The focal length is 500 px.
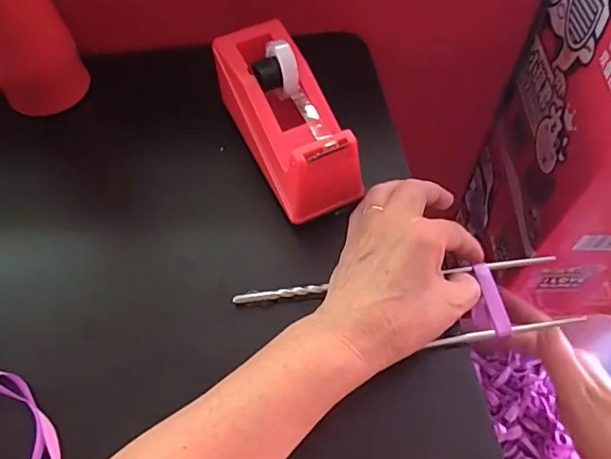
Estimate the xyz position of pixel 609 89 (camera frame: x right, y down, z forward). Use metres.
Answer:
(0.246, -0.113, 0.404)

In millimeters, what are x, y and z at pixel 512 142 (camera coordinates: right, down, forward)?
(248, -104, 601)

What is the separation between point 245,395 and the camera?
0.835ft

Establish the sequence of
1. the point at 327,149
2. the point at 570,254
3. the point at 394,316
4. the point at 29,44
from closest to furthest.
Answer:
the point at 394,316 → the point at 327,149 → the point at 29,44 → the point at 570,254

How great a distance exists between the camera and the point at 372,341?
271 millimetres

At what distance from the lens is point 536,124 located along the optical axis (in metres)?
0.540

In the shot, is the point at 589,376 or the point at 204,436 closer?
the point at 204,436

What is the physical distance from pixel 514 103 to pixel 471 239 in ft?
1.100

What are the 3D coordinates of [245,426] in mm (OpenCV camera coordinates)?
(-30, 96, 244)

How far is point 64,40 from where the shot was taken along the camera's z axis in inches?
16.82

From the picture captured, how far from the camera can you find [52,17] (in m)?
0.411

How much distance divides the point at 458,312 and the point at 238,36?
10.34 inches

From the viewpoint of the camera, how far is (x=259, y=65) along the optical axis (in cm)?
36.2

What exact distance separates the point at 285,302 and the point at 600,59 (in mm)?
334

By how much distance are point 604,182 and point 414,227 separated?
23.3cm

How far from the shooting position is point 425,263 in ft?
0.958

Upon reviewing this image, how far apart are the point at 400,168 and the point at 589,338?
488mm

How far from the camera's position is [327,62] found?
464mm

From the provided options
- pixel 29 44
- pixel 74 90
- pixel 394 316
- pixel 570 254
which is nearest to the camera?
pixel 394 316

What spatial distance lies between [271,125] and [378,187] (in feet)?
0.286

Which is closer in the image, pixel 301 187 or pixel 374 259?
pixel 374 259

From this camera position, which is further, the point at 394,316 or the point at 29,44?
the point at 29,44

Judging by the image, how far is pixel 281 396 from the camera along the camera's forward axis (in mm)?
251
